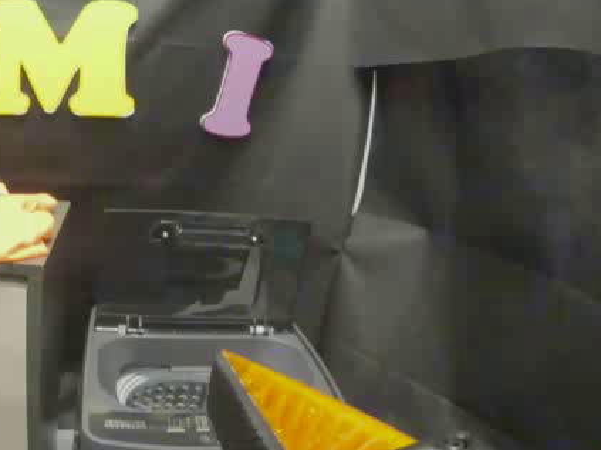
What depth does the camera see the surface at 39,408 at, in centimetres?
Approx. 47 centimetres
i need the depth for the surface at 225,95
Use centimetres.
Approx. 109 centimetres
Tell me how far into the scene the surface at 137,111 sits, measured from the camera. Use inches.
Approx. 39 inches
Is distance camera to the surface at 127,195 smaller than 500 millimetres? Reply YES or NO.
NO
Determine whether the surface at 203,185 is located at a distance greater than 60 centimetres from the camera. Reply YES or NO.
YES
